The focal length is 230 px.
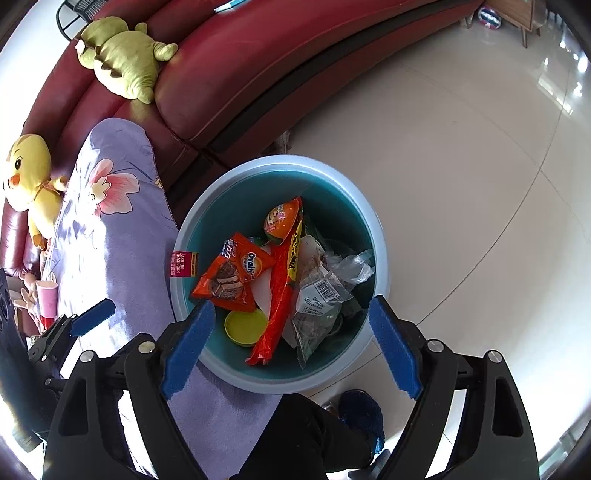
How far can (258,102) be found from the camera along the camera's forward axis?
1.582ft

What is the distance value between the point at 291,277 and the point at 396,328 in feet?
0.48

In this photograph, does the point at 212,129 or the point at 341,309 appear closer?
the point at 341,309

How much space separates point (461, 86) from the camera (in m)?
0.55

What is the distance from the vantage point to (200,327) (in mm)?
91

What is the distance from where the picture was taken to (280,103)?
0.52 m

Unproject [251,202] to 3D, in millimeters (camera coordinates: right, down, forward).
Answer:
(-54, -47, 280)

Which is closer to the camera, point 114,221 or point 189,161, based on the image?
point 114,221

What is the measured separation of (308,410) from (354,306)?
0.17 m

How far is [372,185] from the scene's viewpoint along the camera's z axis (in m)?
0.62

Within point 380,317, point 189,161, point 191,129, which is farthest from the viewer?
point 189,161

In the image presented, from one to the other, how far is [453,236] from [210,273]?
0.58 metres

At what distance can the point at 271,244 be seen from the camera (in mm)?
310

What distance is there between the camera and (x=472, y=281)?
0.47 meters

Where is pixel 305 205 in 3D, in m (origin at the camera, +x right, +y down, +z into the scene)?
(0.012, -0.043, 0.288)

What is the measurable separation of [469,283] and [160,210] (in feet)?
2.29

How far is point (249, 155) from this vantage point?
623mm

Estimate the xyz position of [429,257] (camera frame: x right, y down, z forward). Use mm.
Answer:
(345, 46, 525)

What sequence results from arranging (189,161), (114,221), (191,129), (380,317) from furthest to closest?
(189,161)
(191,129)
(114,221)
(380,317)

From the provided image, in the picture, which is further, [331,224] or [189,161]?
[189,161]

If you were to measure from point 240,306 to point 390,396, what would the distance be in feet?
1.67

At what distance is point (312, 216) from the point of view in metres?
0.30

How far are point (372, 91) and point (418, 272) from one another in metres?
0.64
